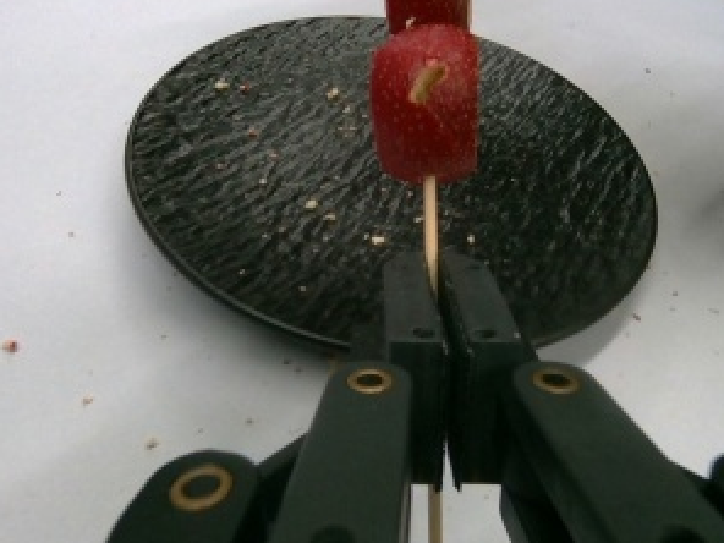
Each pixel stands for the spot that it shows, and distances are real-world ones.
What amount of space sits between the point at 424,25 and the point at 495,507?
0.12 meters

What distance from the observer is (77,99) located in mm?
247

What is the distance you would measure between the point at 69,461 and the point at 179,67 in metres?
0.17

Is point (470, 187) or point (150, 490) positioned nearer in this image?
point (150, 490)

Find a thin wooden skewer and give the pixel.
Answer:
[429,223]

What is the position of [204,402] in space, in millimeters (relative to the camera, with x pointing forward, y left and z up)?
(159, 47, -39)

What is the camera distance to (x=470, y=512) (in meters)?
0.14

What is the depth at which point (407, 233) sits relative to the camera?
0.20m

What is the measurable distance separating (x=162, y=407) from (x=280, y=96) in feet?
0.49

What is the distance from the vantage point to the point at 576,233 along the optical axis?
0.658 feet

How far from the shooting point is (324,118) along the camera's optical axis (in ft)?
0.79

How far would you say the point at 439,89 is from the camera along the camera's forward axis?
0.306ft

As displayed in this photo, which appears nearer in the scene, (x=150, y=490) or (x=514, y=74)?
(x=150, y=490)

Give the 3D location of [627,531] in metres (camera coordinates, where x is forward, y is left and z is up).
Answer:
(0.047, -0.024, -0.023)

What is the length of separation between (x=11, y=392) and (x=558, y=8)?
0.40 m

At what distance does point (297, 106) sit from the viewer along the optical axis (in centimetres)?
24.2

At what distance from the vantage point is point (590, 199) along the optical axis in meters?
0.21

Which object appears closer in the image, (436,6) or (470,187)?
(436,6)
